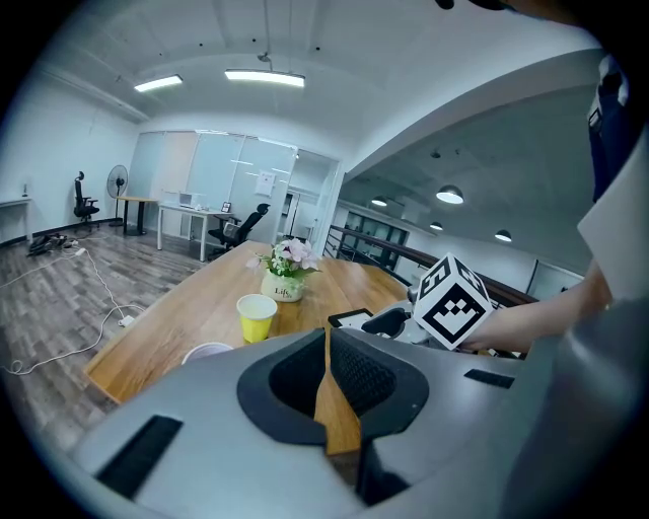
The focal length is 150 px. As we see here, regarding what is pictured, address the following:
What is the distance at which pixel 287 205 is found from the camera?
4.319 m

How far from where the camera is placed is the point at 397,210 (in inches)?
201.45

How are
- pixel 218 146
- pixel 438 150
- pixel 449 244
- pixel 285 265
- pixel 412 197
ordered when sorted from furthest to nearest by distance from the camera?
pixel 412 197, pixel 449 244, pixel 218 146, pixel 438 150, pixel 285 265

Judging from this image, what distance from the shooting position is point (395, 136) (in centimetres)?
137.1

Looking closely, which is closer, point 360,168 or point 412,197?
point 360,168

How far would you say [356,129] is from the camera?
278.2 centimetres

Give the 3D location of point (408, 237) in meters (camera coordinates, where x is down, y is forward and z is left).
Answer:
(-0.721, 5.299, -3.095)

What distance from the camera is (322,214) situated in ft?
11.417

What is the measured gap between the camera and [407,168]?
127.08 inches

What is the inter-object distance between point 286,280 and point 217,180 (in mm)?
3530

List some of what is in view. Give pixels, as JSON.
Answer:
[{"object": "yellow cup", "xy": [258, 316]}]

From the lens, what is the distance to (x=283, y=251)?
1.218ft

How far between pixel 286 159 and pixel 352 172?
1.414 m

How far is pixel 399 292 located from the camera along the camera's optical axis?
30.24 inches

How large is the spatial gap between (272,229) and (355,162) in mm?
2162

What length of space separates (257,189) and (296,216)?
164.5 centimetres

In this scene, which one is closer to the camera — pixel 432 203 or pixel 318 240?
pixel 318 240

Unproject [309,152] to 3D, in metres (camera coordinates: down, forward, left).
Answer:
(-2.234, 2.895, 0.331)
